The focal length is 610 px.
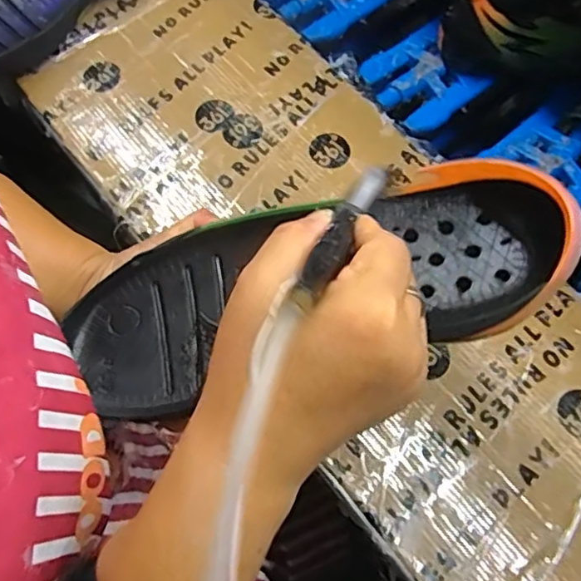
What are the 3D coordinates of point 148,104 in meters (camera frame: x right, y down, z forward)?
(-0.125, -0.164, 0.521)

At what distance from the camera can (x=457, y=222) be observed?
1.126 ft

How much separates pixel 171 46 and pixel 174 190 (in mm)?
151

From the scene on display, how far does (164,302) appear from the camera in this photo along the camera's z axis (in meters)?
0.368

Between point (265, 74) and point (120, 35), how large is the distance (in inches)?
5.67

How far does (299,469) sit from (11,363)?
4.80 inches

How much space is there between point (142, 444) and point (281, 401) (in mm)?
252

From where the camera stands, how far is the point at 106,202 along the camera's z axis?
49.0cm

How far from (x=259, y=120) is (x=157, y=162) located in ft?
0.321

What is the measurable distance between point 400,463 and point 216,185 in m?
0.253

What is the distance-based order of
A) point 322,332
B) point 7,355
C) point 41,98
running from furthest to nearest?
point 41,98, point 7,355, point 322,332

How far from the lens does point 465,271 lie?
13.18 inches

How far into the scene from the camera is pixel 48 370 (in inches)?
10.34

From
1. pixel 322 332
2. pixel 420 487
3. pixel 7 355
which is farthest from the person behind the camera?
pixel 420 487

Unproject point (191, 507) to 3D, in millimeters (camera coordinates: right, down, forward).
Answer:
(-36, 78, 227)

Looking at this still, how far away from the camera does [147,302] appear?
369 mm

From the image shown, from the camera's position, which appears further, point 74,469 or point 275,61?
point 275,61

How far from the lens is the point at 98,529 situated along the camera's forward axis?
295 mm

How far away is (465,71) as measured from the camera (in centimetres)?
60.2

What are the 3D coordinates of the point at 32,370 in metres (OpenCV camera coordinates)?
(-0.109, 0.034, 0.254)

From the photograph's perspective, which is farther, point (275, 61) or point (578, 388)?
point (275, 61)

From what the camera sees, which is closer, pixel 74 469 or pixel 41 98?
pixel 74 469

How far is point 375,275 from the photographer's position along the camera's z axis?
0.224 meters
